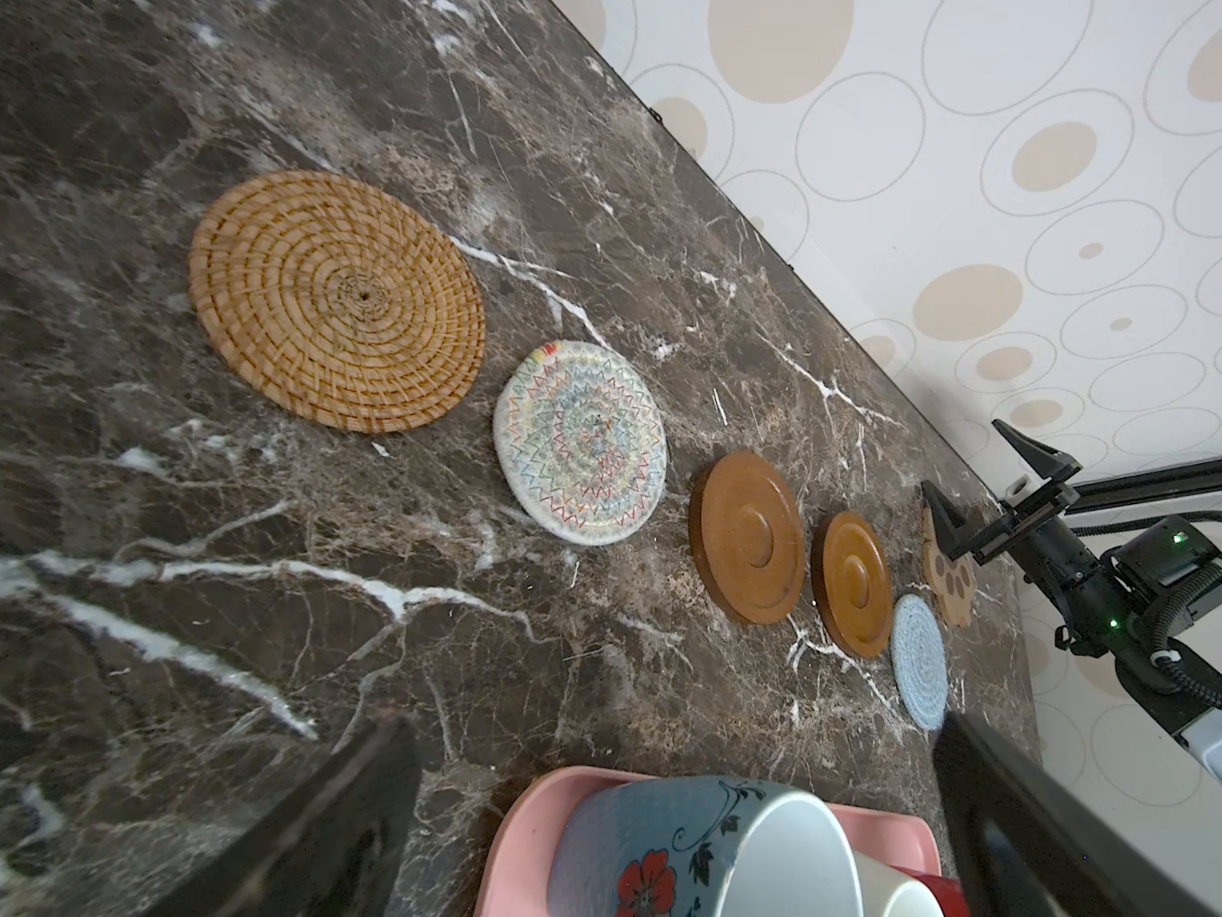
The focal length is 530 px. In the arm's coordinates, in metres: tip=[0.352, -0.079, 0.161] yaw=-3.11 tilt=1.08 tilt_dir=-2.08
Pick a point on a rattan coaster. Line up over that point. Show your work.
Rattan coaster: at (332, 289)
Where the gripper would land: (387, 718)
Offset right in the image ≈ -0.051 m
Offset up in the image ≈ 0.150 m
Image right, in the arm's axes = (cos(yaw), sin(yaw)) = (cos(-3.11), sin(-3.11)) = (-1.000, -0.032)
Image up, in the arm's axes = (-sin(yaw), cos(yaw)) = (0.032, -1.000)
Move = offset right · image right + offset up · image up = -0.051 · (-1.000, -0.032) + 0.150 · (0.032, -1.000) = (0.056, -0.148) m
Goal = tip + move = (0.352, -0.079) + (0.056, -0.148) = (0.408, -0.227) m
Length of the move = √(0.056² + (-0.148)²) = 0.158 m
Already lined up (within 0.02 m)? 0.158 ≥ 0.02, so no
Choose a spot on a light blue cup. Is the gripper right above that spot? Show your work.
Light blue cup: at (681, 846)
Where the gripper would land: (387, 718)
Offset right in the image ≈ 0.067 m
Offset up in the image ≈ -0.034 m
Image right, in the arm's axes = (cos(yaw), sin(yaw)) = (cos(-3.11), sin(-3.11)) = (-1.000, -0.032)
Image up, in the arm's axes = (-sin(yaw), cos(yaw)) = (0.032, -1.000)
Move = offset right · image right + offset up · image up = 0.067 · (-1.000, -0.032) + (-0.034) · (0.032, -1.000) = (-0.068, 0.032) m
Goal = tip + move = (0.352, -0.079) + (-0.068, 0.032) = (0.284, -0.047) m
Length of the move = √((-0.068)² + 0.032²) = 0.075 m
Lined up (within 0.02 m)? 0.075 ≥ 0.02, so no
